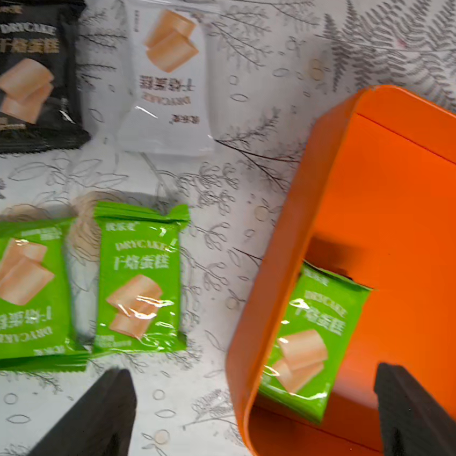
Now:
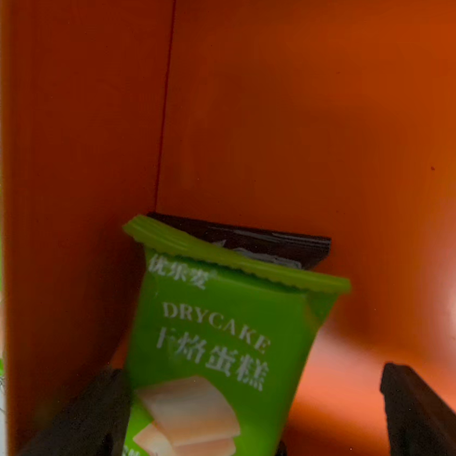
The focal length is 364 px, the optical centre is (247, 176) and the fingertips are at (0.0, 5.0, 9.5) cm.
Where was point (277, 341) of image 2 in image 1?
[349, 312]
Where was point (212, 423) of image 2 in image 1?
[314, 354]
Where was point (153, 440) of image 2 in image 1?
[281, 367]
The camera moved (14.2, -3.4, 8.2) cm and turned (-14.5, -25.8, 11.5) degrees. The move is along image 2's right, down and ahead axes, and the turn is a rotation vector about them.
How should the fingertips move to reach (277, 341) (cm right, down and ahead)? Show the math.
Same point in image 1: (349, 312)
Lens distortion: small
Corrected for the turn = (349, 312) rotated by (14.5, 25.8, -11.5) degrees = (578, 190)
Parallax in x = 578 - 277 = 301 px
Pixels from centre = 578 - 247 = 331 px
Depth = (focal length * move right - pixels from centre * move ahead) / parallax = (364 * 14.2 - 331 * 8.2) / 301 = (5168.8 - 2714.2) / 301 = 2454.6 / 301 = 8.2 cm
Right of the camera ~ 0.7 cm
Down from the camera ~ 3.5 cm
Offset = (right, down, depth) - fingertips = (0.7, 3.5, 8.2) - (0.0, 5.0, 9.5) = (0.7, -1.5, -1.3) cm
If I closed now, would that point be between the fingertips? no
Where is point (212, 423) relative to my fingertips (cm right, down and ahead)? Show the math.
Same point in image 1: (314, 354)
Lens distortion: small
Corrected for the turn = (314, 354) rotated by (14.5, 25.8, -11.5) degrees = (530, 240)
Parallax in x = 530 - 212 = 318 px
Pixels from centre = 530 - 247 = 283 px
Depth = (focal length * move right - pixels from centre * move ahead) / parallax = (364 * 14.2 - 283 * 8.2) / 318 = (5168.8 - 2320.6) / 318 = 2848.2 / 318 = 9.0 cm
Right of the camera ~ -0.9 cm
Down from the camera ~ 5.7 cm
Offset = (right, down, depth) - fingertips = (-0.9, 5.7, 9.0) - (0.0, 5.0, 9.5) = (-0.9, 0.7, -0.5) cm
If I closed now, would that point be between the fingertips? yes
